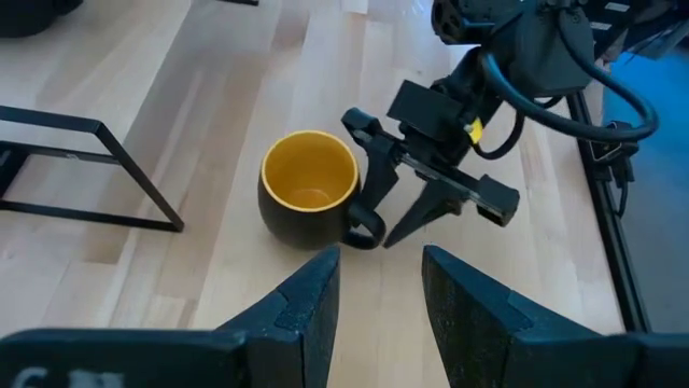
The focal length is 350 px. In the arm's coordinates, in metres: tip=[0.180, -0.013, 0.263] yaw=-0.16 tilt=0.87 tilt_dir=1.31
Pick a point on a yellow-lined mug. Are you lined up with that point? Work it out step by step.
Yellow-lined mug: at (309, 183)
Where the gripper would land if lowered vertically: (326, 352)
Error right in the image ≈ -0.027 m
Error up in the image ≈ 0.160 m
Image right, in the arm's axes = (cos(yaw), sin(yaw)) = (cos(-0.16), sin(-0.16)) = (0.987, -0.159)
Image up, in the arm's axes = (-sin(yaw), cos(yaw)) = (0.159, 0.987)
Move = error right × image right + error up × image up = -0.027 × (0.987, -0.159) + 0.160 × (0.159, 0.987) = (-0.001, 0.162) m
Goal = tip + move = (0.180, -0.013) + (-0.001, 0.162) = (0.179, 0.149) m
Length of the move = √((-0.001)² + 0.162²) = 0.162 m
Lined up (within 0.02 m)? 0.162 ≥ 0.02, so no
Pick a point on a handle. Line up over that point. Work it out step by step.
Handle: at (362, 216)
Where the gripper would land if lowered vertically: (326, 352)
Error right in the image ≈ 0.024 m
Error up in the image ≈ 0.107 m
Image right, in the arm's axes = (cos(yaw), sin(yaw)) = (cos(-0.16), sin(-0.16)) = (0.987, -0.159)
Image up, in the arm's axes = (-sin(yaw), cos(yaw)) = (0.159, 0.987)
Move = error right × image right + error up × image up = 0.024 × (0.987, -0.159) + 0.107 × (0.159, 0.987) = (0.041, 0.102) m
Goal = tip + move = (0.180, -0.013) + (0.041, 0.102) = (0.221, 0.089) m
Length of the move = √(0.041² + 0.102²) = 0.110 m
Lined up to begin with (within 0.02 m)? 0.110 ≥ 0.02, so no
